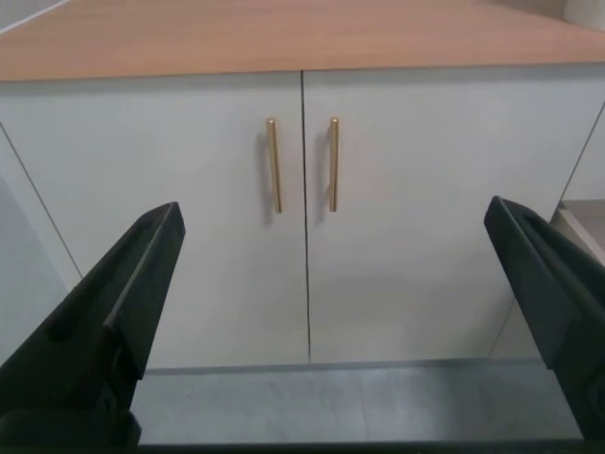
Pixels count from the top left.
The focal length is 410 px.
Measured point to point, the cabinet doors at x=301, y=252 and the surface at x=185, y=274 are 7.8 in apart.
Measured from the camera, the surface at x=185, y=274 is 26.8 in away.
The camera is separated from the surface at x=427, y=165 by 21.7 in.
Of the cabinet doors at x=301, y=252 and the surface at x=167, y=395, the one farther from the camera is the surface at x=167, y=395.
